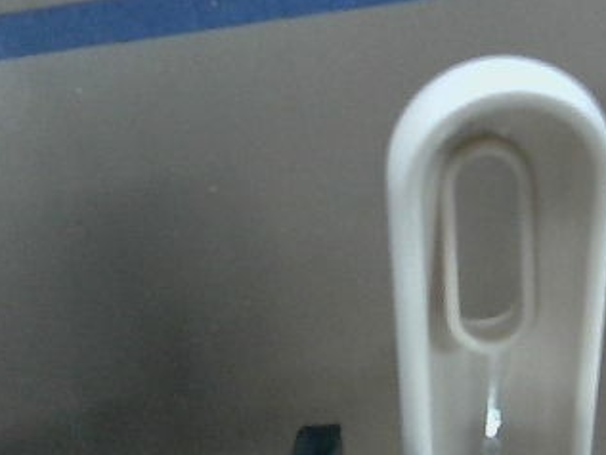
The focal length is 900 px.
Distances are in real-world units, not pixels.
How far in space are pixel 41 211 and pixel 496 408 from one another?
116 millimetres

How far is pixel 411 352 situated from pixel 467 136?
4.9 centimetres

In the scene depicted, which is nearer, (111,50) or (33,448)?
(111,50)

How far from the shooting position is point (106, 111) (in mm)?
215

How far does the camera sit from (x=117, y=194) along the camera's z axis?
0.22 m

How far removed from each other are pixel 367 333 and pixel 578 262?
0.182 feet

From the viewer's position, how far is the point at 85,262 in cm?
22.3

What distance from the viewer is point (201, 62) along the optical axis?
0.21m

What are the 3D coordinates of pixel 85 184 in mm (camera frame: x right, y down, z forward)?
(-50, -10, 219)

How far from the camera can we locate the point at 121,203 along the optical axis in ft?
0.72

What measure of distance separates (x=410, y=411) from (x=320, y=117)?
7.3cm

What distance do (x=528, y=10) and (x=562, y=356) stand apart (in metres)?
0.08

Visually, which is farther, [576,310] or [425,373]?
[576,310]

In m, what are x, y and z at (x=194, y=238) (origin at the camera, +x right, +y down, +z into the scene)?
(-0.026, 0.003, 0.220)

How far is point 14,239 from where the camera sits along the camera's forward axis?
223 mm

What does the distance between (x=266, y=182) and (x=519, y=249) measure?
2.48 inches

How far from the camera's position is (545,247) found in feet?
0.67

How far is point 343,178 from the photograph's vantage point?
215 mm

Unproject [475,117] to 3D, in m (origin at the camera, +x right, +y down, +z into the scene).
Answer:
(0.037, -0.024, 0.190)

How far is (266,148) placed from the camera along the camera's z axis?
0.705 ft

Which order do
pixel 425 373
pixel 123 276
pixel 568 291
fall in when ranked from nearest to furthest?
pixel 425 373, pixel 568 291, pixel 123 276

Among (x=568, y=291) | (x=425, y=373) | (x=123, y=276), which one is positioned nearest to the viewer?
(x=425, y=373)

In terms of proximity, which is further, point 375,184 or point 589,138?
point 375,184
